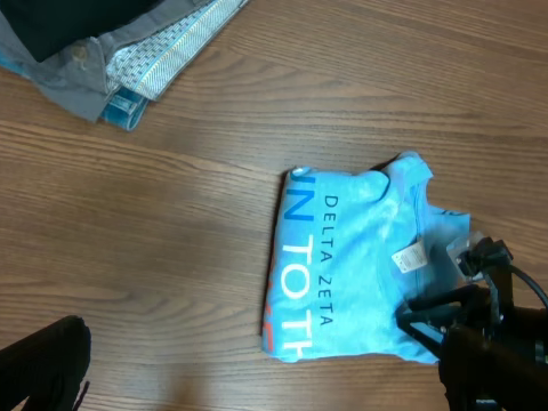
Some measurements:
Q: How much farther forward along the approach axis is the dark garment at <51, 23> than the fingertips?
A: That'd be 23.9 centimeters.
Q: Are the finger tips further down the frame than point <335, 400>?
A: Nope.
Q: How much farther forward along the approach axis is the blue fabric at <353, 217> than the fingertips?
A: That'd be 28.9 centimeters.
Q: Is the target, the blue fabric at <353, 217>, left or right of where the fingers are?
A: Easy: right.
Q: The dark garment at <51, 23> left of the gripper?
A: yep
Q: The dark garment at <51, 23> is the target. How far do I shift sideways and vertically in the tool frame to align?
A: Move 16.3 centimeters left and 7.4 centimeters up.
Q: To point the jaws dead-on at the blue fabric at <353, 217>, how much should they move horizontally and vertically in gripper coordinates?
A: It's 9.4 centimeters right and 11.7 centimeters down.
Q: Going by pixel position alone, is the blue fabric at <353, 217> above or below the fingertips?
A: In the picture, the blue fabric at <353, 217> is above the fingertips.
